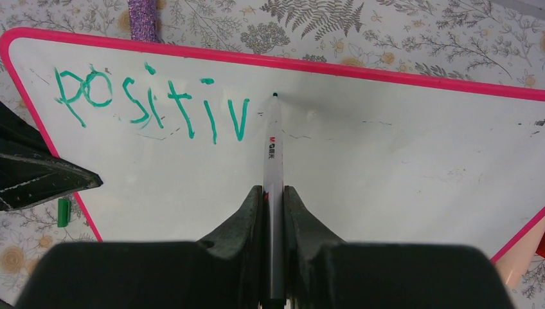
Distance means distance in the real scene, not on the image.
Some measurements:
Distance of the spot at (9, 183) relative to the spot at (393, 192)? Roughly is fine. About 13 inches.
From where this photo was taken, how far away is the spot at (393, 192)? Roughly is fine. About 9 inches.
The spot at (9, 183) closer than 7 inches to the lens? No.
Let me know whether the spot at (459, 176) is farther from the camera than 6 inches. Yes.
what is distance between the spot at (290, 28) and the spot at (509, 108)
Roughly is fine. About 13 inches.
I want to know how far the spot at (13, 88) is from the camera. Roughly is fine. About 17 inches.
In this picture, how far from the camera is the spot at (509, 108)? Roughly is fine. About 7 inches.
